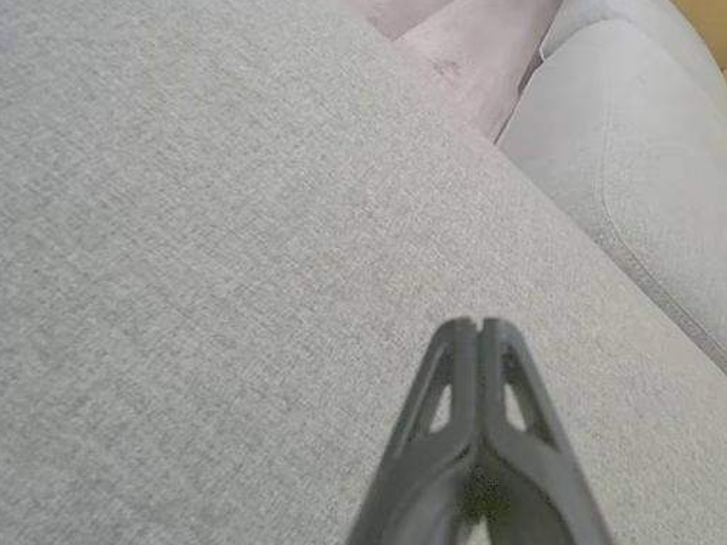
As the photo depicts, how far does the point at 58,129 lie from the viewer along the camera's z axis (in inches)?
7.88

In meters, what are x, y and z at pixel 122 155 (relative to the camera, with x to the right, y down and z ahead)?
(-0.066, -0.032, 0.207)

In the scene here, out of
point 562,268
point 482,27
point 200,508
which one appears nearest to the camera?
point 200,508

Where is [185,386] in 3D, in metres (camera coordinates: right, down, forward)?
(-0.041, 0.027, 0.171)

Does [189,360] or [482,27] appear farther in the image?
[482,27]

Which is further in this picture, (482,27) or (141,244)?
(482,27)

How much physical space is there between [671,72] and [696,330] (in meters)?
0.83

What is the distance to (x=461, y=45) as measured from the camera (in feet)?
5.53

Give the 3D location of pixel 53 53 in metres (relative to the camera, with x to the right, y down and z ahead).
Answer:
(-0.089, -0.064, 0.219)

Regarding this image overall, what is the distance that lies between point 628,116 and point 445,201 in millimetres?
619

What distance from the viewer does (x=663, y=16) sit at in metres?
1.86

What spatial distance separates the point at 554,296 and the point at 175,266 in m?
0.18

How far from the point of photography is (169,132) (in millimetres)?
224

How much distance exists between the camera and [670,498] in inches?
10.35

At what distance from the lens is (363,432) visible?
0.19 m

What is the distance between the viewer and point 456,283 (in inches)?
10.49

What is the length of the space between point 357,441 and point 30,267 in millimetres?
88

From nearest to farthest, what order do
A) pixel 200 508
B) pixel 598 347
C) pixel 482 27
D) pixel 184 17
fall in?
pixel 200 508, pixel 184 17, pixel 598 347, pixel 482 27

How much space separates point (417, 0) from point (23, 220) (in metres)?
1.65

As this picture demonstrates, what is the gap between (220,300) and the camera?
0.19 meters

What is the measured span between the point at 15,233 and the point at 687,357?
1.126ft

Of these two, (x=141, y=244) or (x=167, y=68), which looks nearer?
(x=141, y=244)

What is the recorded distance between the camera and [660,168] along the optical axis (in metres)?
0.73
